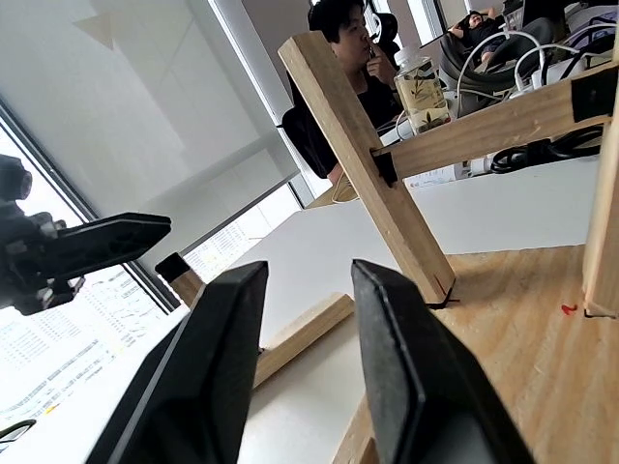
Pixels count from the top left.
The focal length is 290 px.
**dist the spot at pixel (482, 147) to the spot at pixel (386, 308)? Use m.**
0.145 m

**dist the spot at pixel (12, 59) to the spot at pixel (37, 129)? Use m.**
0.280 m

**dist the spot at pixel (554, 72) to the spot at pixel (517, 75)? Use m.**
0.056 m

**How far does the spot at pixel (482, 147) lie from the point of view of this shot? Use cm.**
16.6 cm

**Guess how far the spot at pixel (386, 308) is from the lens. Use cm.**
6.8 cm

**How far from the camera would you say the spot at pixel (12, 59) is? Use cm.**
112.4 cm

